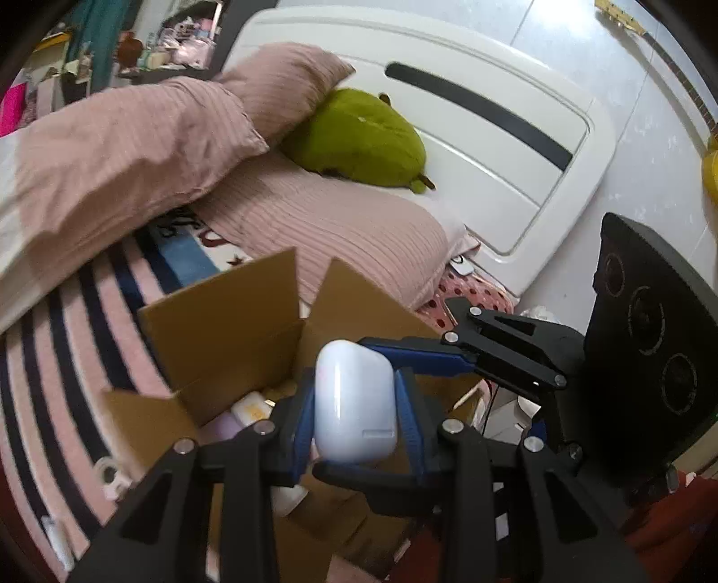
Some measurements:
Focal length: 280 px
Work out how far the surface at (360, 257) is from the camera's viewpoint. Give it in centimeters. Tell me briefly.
Around 38.8 cm.
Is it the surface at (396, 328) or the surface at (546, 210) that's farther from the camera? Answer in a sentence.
The surface at (546, 210) is further.
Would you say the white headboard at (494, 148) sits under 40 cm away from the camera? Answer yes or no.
no
